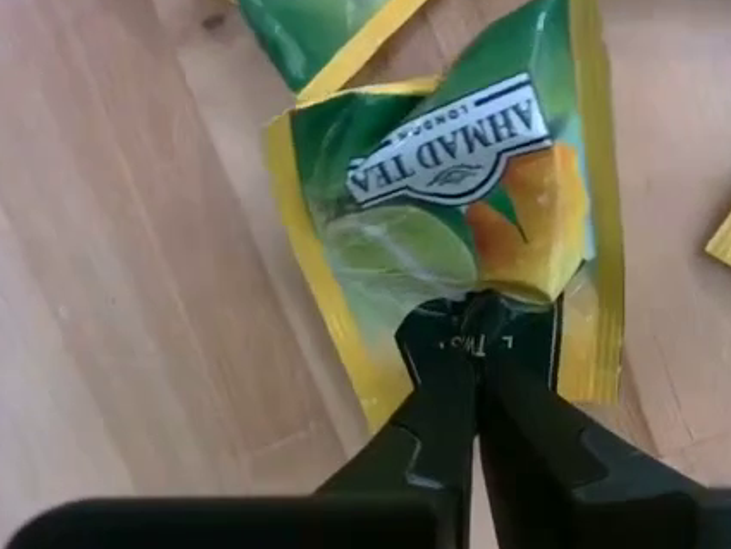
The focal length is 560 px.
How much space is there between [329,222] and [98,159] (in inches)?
1.78

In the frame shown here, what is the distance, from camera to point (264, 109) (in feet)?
0.335

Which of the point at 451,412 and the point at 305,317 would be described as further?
the point at 305,317

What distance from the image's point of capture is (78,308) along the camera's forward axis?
112mm

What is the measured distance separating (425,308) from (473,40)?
0.045 metres

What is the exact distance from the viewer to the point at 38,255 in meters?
0.111

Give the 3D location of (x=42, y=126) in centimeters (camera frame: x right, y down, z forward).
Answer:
(-5.8, -2.7, 10.8)

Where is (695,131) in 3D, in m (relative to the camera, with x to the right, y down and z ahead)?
(0.058, -0.025, 0.092)

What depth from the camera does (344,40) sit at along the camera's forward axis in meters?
0.093

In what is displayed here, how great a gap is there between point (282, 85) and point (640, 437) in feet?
0.305

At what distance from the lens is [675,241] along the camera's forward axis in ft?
0.311

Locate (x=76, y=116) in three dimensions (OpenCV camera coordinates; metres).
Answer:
(-0.052, -0.028, 0.107)

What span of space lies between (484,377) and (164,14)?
8.4 centimetres

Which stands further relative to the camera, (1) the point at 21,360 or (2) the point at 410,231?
(1) the point at 21,360

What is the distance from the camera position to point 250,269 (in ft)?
0.349

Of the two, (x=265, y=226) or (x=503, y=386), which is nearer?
(x=503, y=386)

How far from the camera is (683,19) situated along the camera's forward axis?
8.9 centimetres

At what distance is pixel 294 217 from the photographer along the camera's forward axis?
0.320ft

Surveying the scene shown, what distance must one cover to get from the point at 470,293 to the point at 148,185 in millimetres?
62

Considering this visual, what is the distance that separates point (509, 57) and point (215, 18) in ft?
0.173

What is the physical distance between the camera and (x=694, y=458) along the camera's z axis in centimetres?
10.0
